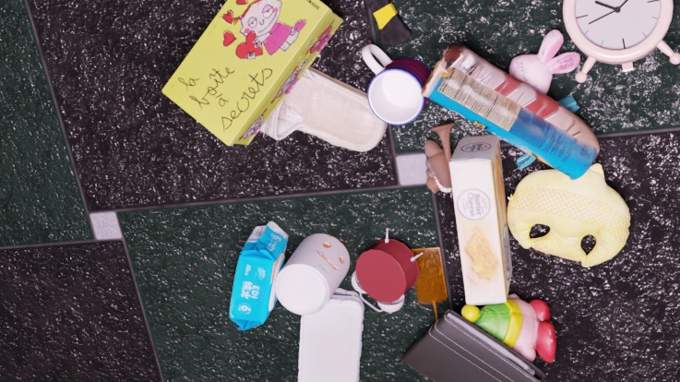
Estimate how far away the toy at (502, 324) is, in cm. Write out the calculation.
Opposite edges: (465, 304), (553, 361)
Actual size ≈ 14.6 cm
Apparent size = √((553 − 465)² + (361 − 304)²) = 105 px
Focal length ≈ 850 px
Distance from the camera = focal length × actual size / apparent size = 850 × 14.6 / 105 = 118.2 cm
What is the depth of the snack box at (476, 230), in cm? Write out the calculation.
Opposite edges: (473, 136), (489, 304)
Actual size ≈ 22.8 cm
Apparent size = √((489 − 473)² + (304 − 136)²) = 169 px
Distance from the camera = focal length × actual size / apparent size = 850 × 22.8 / 169 = 114.7 cm
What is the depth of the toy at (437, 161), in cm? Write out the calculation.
Opposite edges: (440, 124), (437, 191)
Actual size ≈ 9.2 cm
Apparent size = √((440 − 437)² + (191 − 124)²) = 67 px
Distance from the camera = focal length × actual size / apparent size = 850 × 9.2 / 67 = 116.7 cm
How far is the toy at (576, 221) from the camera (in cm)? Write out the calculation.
Opposite edges: (507, 215), (630, 215)
Actual size ≈ 16.7 cm
Apparent size = 630 − 507 = 123 px
Distance from the camera = focal length × actual size / apparent size = 850 × 16.7 / 123 = 115.4 cm
